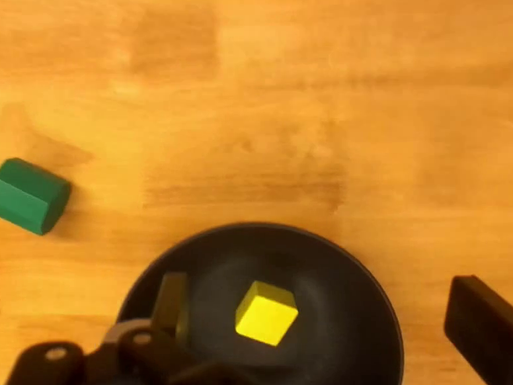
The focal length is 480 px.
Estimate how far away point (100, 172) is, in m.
0.328
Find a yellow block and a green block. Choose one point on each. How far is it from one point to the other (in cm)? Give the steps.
Yellow block: at (265, 315), depth ≈ 31.4 cm
Green block: at (27, 198), depth ≈ 29.6 cm
Difference across the image ≈ 16.5 cm
Depth difference = 31.4 - 29.6 = 1.8 cm
Distance = √(difference across the image² + depth difference²) = √(16.5² + 1.8²) = 16.6 cm
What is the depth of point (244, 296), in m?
0.339
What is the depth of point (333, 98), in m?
0.311
